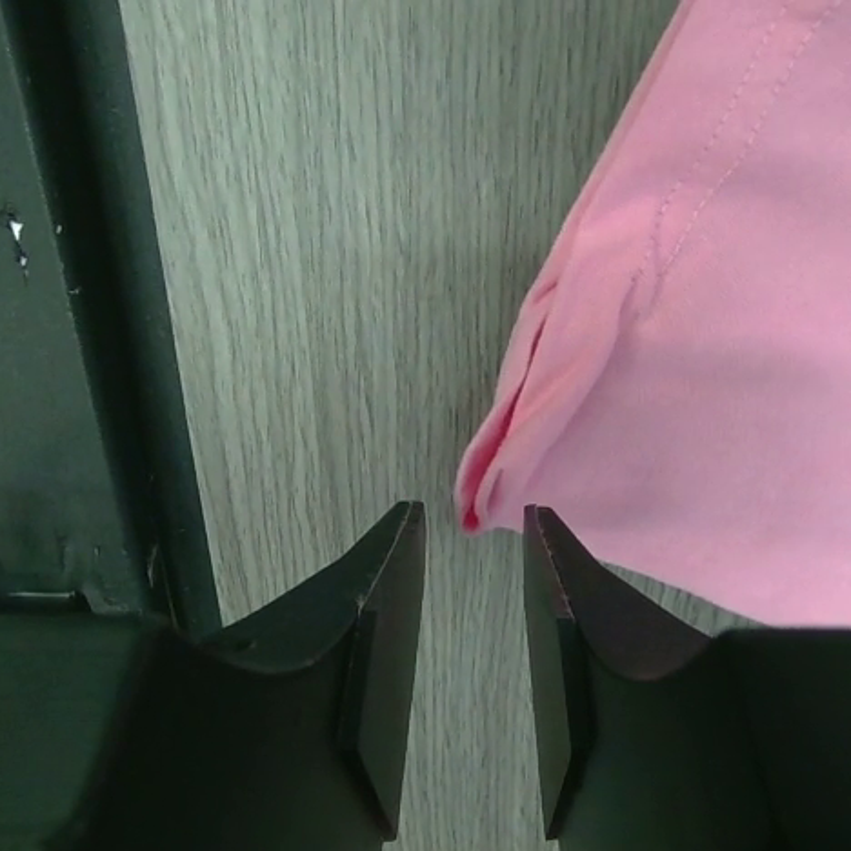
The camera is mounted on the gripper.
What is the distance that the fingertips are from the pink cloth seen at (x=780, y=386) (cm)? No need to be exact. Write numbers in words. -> Seven centimetres
